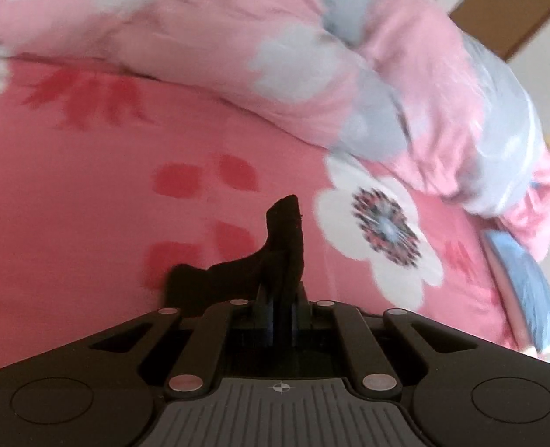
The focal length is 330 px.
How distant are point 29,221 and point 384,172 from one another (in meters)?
0.483

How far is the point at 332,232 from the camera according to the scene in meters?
0.363

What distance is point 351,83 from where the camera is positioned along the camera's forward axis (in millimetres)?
337

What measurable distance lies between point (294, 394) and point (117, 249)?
0.640 ft

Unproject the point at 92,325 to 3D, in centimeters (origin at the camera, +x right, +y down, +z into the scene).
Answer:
(-11.5, 6.5, 17.8)

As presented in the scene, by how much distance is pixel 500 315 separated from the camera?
516mm

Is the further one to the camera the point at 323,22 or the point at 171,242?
the point at 323,22

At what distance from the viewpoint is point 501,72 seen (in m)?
0.398

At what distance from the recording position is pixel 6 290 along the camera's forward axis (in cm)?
15.2

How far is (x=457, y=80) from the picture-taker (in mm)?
365

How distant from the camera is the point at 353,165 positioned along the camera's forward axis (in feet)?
1.513

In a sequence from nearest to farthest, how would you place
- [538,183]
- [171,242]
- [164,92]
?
[171,242], [164,92], [538,183]

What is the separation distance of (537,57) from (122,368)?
216.6 cm

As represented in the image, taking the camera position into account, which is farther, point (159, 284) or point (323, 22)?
point (323, 22)

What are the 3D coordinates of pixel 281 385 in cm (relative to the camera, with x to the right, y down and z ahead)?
(0.1, 3.4, 6.4)

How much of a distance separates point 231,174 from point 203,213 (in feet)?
0.201

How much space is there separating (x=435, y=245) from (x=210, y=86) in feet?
1.348

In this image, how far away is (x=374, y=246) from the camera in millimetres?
392

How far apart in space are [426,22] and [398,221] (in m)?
0.289

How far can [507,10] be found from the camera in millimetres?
1411

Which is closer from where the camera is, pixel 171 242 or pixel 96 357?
pixel 96 357

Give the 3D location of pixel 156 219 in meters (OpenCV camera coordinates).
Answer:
(-0.095, -0.003, 0.251)

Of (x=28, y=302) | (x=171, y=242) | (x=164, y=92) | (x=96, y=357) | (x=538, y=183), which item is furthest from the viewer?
(x=538, y=183)
